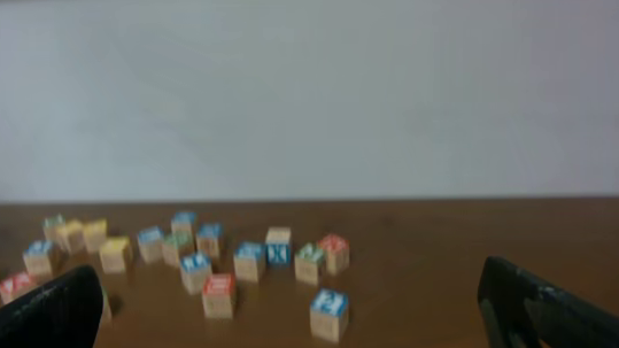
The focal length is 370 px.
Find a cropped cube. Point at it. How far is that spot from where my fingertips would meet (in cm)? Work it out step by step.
Where the fingertips would meet: at (281, 297), depth ≈ 9.5 cm
Cropped cube: at (252, 253), depth ≈ 45.1 cm
Forward = object depth - fingertip depth = 45.1 - 9.5 = 35.6 cm
Right of the fingertips ≈ -3.6 cm
Down from the fingertips ≈ 7.8 cm
Total distance = √(forward² + right² + down²) = √(35.6² + (-3.6)² + 7.8²) = 36.6 cm
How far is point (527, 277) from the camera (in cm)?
7.7
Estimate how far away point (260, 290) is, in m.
0.431
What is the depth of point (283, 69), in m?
0.592
